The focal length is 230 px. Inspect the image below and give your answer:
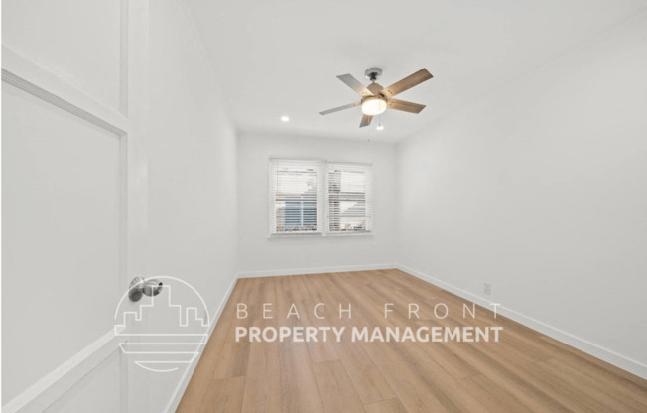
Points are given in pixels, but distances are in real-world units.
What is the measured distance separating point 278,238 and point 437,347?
2.94 meters

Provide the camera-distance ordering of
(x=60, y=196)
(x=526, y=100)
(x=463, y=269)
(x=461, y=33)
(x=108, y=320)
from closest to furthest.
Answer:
(x=60, y=196), (x=108, y=320), (x=461, y=33), (x=526, y=100), (x=463, y=269)

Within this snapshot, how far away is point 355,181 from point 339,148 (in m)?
0.70

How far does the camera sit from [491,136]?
2.75 meters

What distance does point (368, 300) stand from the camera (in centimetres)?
299

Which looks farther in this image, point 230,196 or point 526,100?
point 230,196

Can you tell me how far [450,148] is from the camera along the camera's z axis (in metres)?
3.38

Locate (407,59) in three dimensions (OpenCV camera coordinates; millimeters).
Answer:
(793, -1394, 2209)

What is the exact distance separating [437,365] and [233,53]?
3088mm

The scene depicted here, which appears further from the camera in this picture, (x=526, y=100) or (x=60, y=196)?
(x=526, y=100)

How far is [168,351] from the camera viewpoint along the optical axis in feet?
4.23

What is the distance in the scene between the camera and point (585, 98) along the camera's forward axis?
1.97m

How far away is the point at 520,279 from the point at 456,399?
162 cm

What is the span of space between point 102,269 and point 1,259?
0.26 m

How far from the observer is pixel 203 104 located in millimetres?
2051

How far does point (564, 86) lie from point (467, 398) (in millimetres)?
2683

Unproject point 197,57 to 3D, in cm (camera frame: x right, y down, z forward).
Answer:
(-102, -121, 189)

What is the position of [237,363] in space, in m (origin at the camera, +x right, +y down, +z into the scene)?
(-0.65, 1.20, 1.78)

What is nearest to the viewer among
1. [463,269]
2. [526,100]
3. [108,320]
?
[108,320]

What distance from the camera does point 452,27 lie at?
1.84 m

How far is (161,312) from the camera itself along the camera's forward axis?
1.21m

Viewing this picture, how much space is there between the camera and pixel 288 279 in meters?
3.95

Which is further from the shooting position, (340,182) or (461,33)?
(340,182)
